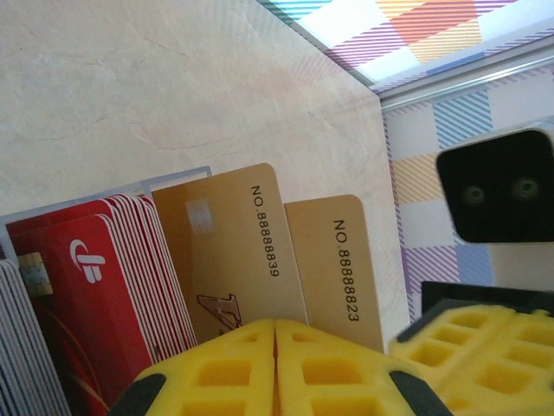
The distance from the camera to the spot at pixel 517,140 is 0.120 metres.
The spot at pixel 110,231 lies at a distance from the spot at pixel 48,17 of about 0.153 metres.
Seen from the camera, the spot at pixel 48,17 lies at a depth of 0.164 metres.
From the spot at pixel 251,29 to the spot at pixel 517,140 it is 0.256 metres.
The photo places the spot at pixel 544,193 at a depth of 0.119 metres.
